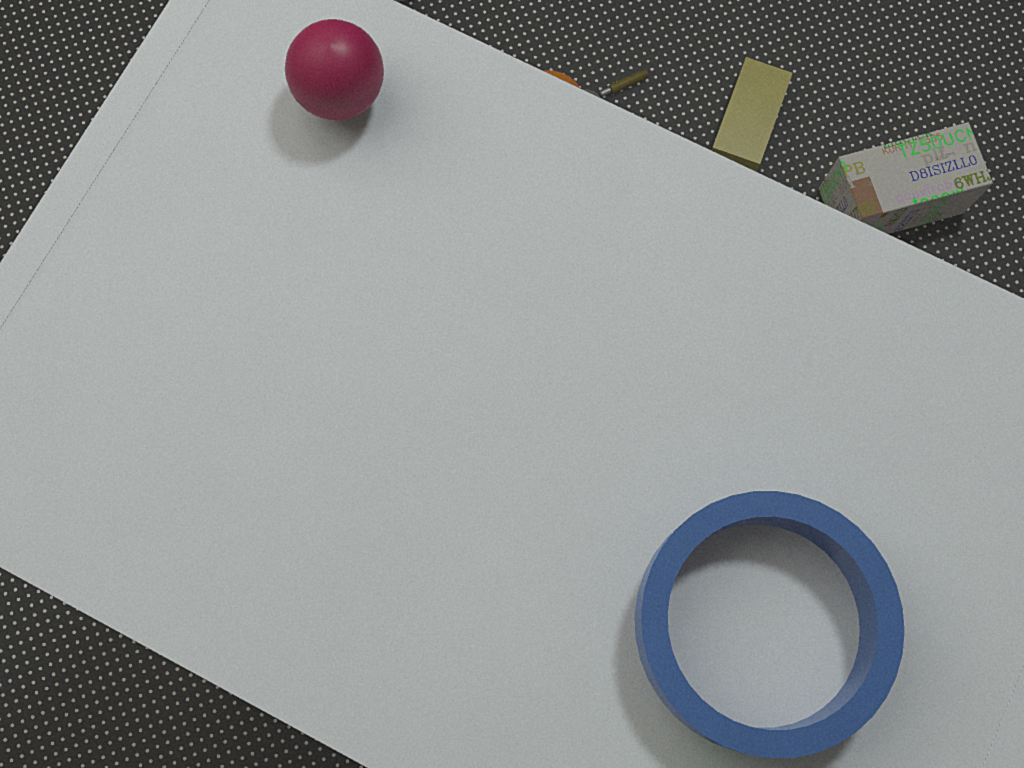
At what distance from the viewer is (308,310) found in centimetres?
50.2

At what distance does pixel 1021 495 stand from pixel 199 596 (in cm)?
32.0

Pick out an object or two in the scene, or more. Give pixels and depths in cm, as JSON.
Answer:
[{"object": "block", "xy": [751, 113], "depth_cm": 118.1}]

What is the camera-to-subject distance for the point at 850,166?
3.673 feet

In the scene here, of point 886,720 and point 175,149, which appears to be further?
point 175,149

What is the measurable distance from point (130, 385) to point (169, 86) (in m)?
0.13

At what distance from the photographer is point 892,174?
1.12 metres

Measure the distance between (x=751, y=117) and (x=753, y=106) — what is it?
0.45 inches

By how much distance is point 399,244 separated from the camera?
0.51 m

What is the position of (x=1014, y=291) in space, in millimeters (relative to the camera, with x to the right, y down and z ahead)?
(472, -87, 1172)

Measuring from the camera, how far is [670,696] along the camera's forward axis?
1.458 ft

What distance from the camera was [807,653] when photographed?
472mm

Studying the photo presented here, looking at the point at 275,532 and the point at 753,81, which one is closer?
the point at 275,532

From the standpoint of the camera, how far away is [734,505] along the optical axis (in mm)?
460

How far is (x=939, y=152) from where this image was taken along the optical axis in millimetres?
1123

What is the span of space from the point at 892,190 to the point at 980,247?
0.431ft

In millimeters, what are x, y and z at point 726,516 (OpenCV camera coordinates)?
(79, 49, 459)

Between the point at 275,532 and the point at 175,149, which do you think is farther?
the point at 175,149
